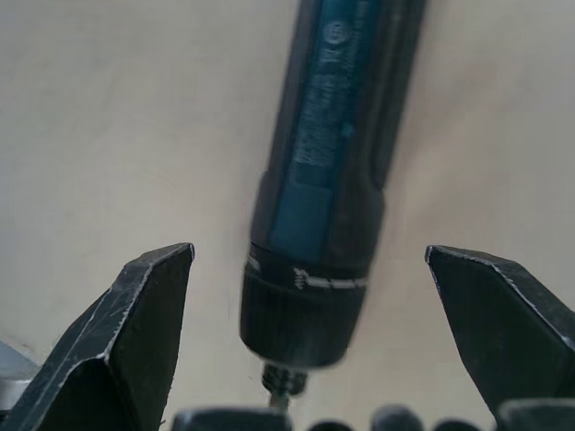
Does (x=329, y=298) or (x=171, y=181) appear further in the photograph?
(x=171, y=181)

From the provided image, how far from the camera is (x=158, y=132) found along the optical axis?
130 mm

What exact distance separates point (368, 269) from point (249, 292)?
0.113 feet

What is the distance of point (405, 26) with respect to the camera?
0.308ft

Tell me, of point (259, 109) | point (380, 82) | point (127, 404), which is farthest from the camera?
point (259, 109)

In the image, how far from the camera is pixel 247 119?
4.89 inches

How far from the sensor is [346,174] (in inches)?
3.65

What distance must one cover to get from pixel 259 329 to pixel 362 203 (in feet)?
0.152

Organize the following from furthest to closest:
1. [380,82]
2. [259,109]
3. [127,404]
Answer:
1. [259,109]
2. [380,82]
3. [127,404]

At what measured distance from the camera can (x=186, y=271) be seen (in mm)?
108

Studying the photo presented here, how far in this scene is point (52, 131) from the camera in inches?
5.31

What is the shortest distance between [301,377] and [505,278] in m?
0.066

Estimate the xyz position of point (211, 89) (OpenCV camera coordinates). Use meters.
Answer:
(-0.026, -0.044, 0.125)

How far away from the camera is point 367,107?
91mm

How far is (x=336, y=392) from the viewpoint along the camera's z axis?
0.104 m

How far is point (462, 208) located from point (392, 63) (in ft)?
0.160

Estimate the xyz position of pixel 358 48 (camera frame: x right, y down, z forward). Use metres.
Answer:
(0.018, -0.043, 0.091)

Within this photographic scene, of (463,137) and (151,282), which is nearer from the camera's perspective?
(151,282)

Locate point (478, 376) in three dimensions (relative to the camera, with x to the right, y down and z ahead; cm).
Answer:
(4.4, 3.7, 8.1)

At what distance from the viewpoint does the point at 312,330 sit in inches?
3.99

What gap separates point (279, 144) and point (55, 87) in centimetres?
9.5

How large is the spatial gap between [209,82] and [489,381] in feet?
0.389

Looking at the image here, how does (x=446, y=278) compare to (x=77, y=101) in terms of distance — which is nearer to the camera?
(x=446, y=278)
